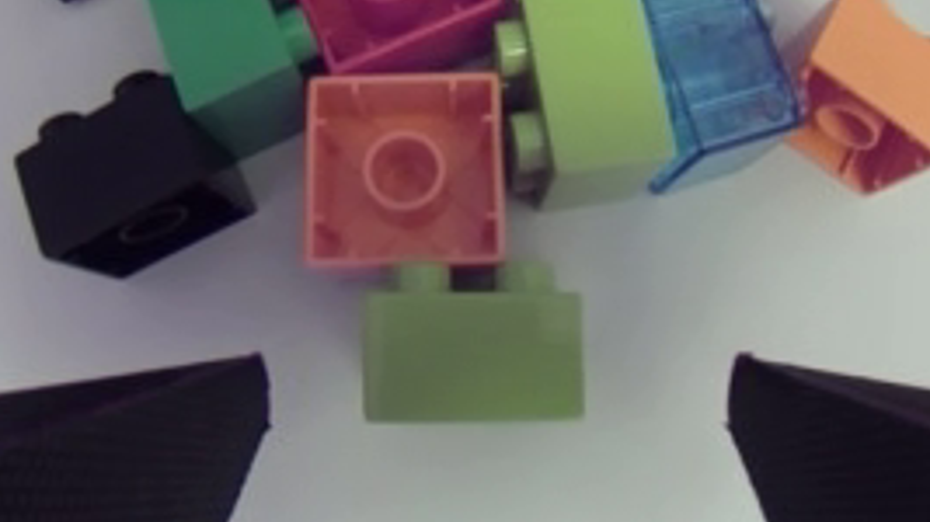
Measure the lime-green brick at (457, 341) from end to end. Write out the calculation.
Actual size ≈ 3.1 cm
Endpoints: (363, 341), (579, 341)
Size in the image = 579 - 363 = 216 px
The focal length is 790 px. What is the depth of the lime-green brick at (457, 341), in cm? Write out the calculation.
Depth = focal length * actual size / size in the image = 790 * 3.1 / 216 = 11.3 cm
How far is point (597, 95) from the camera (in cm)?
12.0
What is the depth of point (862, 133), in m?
0.139
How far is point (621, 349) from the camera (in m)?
0.143
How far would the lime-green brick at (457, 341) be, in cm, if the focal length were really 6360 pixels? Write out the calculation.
Depth = focal length * actual size / size in the image = 6360 * 3.1 / 216 = 91.3 cm
